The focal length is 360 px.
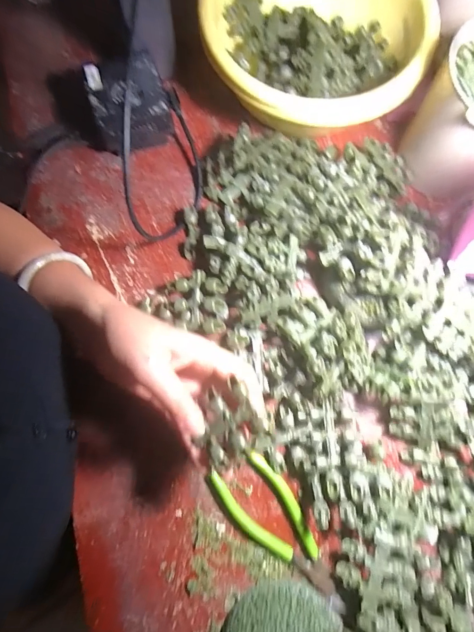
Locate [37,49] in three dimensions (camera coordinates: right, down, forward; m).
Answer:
(-0.235, -0.314, 0.426)

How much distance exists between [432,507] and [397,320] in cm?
16.7

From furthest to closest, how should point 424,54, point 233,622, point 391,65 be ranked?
point 391,65, point 424,54, point 233,622

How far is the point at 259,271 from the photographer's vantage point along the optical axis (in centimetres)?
34.8

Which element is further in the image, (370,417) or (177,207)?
(177,207)

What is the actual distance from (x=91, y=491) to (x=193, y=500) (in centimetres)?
9.4

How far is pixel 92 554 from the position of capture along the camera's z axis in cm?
32.5

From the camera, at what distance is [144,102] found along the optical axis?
36.3cm

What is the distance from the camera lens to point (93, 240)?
384mm

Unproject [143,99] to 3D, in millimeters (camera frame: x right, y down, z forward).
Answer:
(-94, -219, 365)

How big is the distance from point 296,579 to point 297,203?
34.8 centimetres

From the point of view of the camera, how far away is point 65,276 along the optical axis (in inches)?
11.64

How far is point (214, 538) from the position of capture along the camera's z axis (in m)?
0.328

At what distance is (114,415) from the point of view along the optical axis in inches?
13.31

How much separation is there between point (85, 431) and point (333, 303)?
267 mm

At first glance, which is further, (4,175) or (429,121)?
(4,175)

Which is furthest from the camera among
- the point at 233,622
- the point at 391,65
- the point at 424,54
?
the point at 391,65

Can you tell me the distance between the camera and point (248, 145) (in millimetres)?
378

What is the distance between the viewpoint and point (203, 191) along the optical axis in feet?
1.274

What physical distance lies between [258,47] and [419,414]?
1.350ft

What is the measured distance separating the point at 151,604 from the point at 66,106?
1.668 ft

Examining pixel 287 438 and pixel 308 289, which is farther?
pixel 308 289

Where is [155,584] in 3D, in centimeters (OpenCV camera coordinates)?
(-7.2, 23.7, 31.8)
